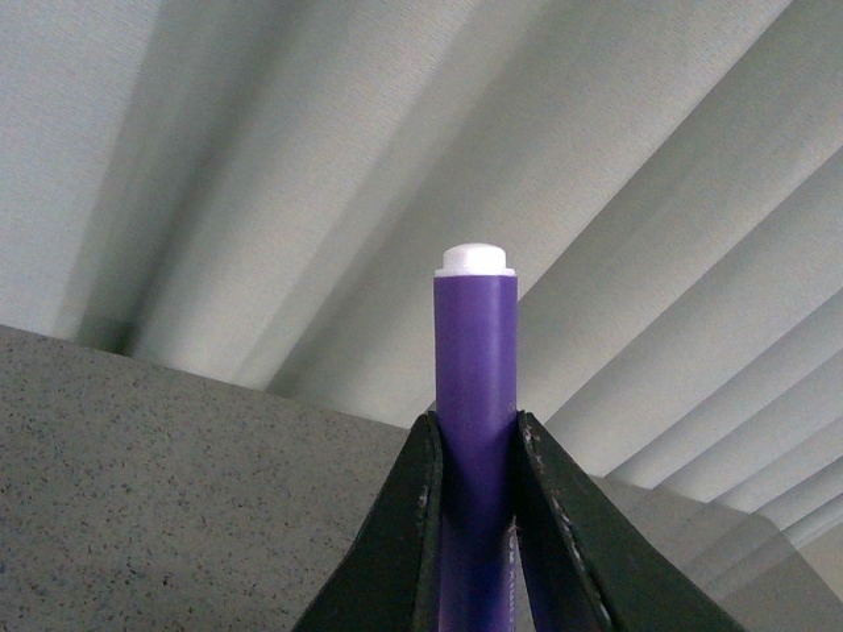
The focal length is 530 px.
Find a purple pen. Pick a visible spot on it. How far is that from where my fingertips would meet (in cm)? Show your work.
Where the fingertips would meet: pixel (467, 434), depth ≈ 10.2 cm
Purple pen: pixel (476, 289), depth ≈ 8.9 cm
Forward = object depth − fingertip depth = 8.9 − 10.2 = -1.3 cm
Right of the fingertips ≈ 0.0 cm
Down from the fingertips ≈ -2.7 cm
Distance = √(forward² + right² + down²) = √((-1.3)² + 0.0² + (-2.7)²) = 3.0 cm
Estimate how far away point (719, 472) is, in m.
0.725
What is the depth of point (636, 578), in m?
0.061
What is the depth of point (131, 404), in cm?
31.9
